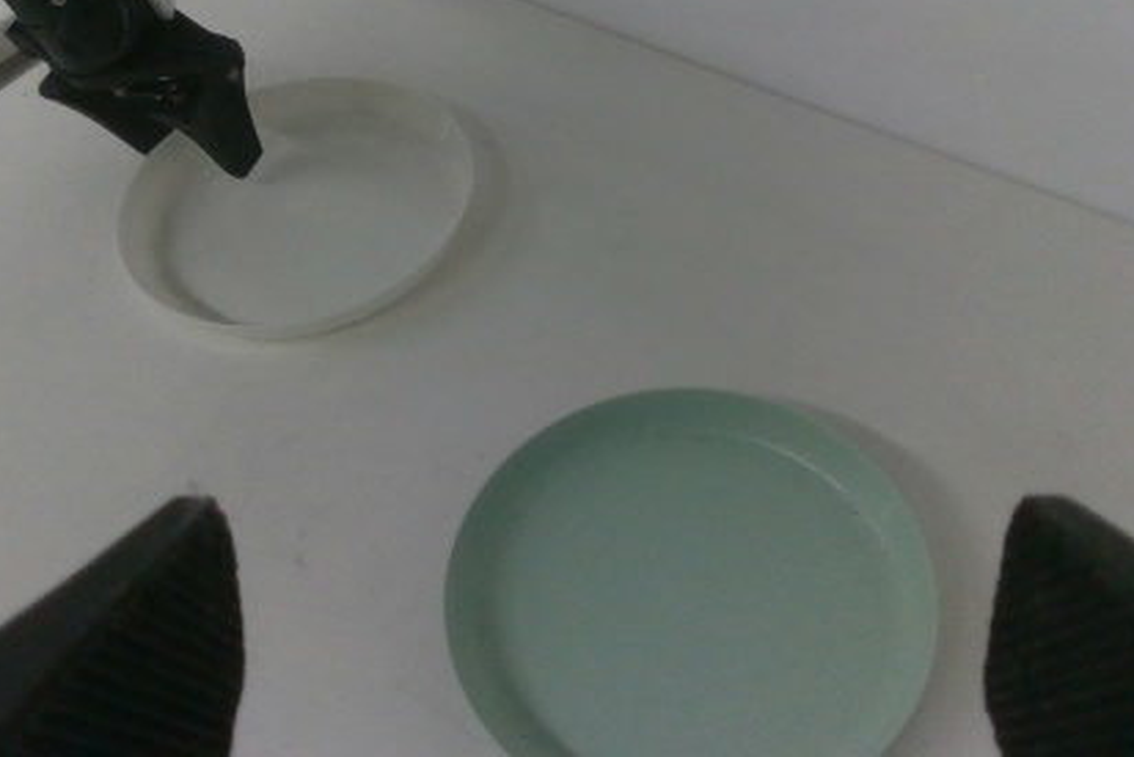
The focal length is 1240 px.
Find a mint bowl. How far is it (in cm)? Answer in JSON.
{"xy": [694, 576], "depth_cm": 49.6}
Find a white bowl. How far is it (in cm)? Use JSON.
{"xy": [317, 205], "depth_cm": 65.8}
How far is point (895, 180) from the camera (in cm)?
63.8
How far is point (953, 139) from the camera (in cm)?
63.9
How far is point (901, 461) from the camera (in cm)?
52.8
